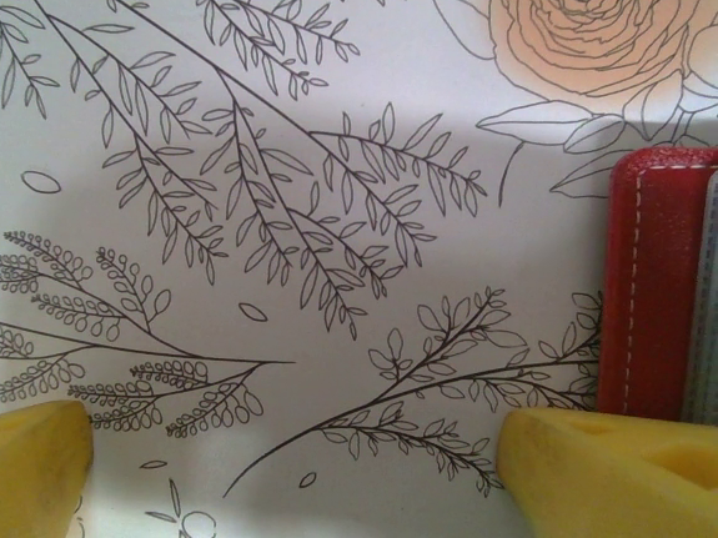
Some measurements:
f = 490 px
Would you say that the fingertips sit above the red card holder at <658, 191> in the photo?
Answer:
no
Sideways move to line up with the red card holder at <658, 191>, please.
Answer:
right by 5.2 cm
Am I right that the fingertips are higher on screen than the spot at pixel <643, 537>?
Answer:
yes
